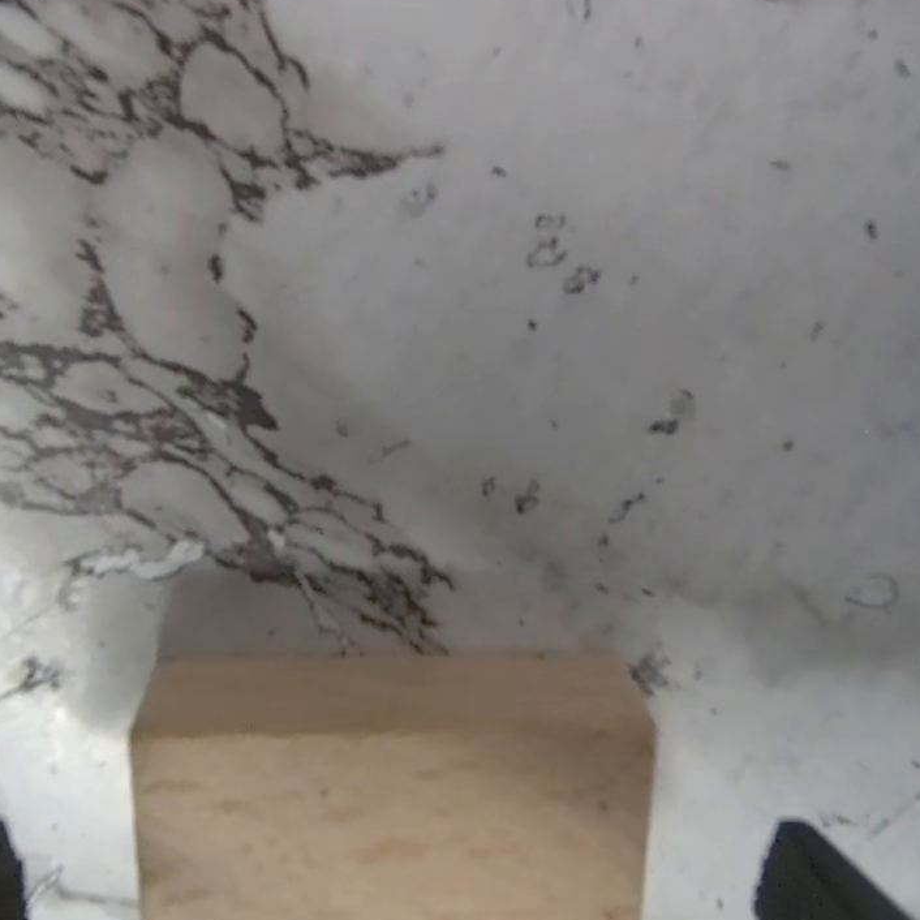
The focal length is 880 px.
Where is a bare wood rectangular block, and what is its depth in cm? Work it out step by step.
Pixel: (368, 802)
Endpoints: (135, 808), (650, 796)
Size in the image = √((650 - 135)² + (808 - 796)²) = 515 px
True size ≈ 5.8 cm
Depth = focal length · true size / size in the image = 880 · 5.8 / 515 = 9.9 cm
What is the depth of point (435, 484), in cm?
10.6
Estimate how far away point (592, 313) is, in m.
0.102
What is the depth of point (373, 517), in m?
0.106
